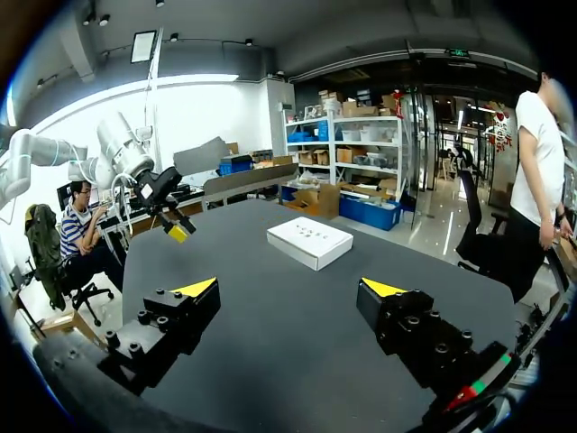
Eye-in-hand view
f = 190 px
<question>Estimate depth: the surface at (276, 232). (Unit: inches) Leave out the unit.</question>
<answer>21.1</answer>
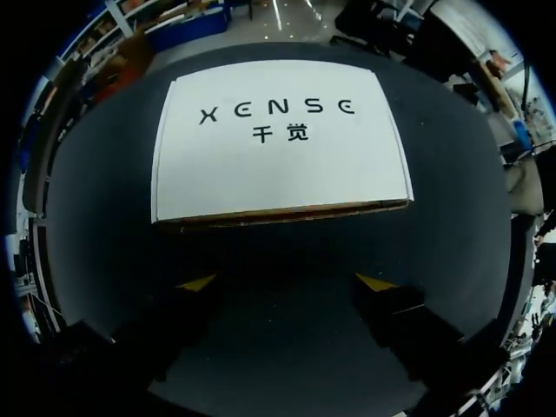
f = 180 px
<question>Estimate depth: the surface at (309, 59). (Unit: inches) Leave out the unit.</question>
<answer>7.0</answer>
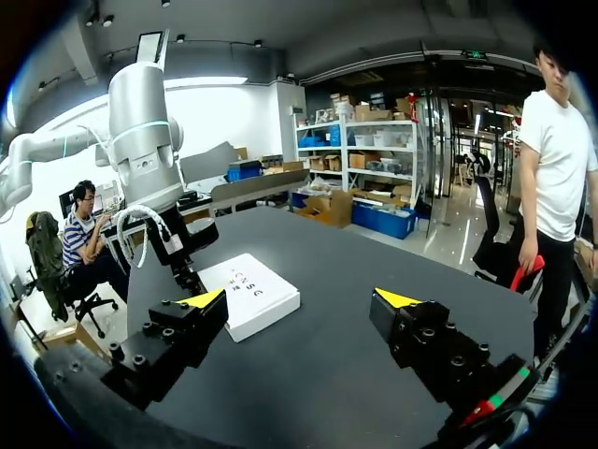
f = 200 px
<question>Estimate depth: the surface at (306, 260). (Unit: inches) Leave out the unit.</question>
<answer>19.6</answer>
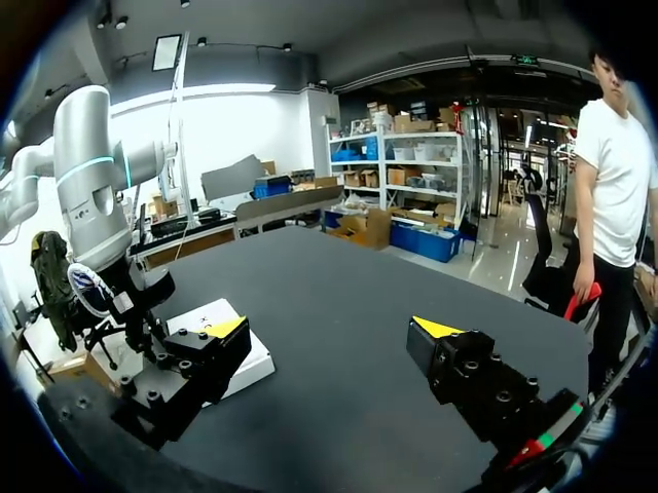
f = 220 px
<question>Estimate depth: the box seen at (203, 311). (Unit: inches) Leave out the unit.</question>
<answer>13.8</answer>
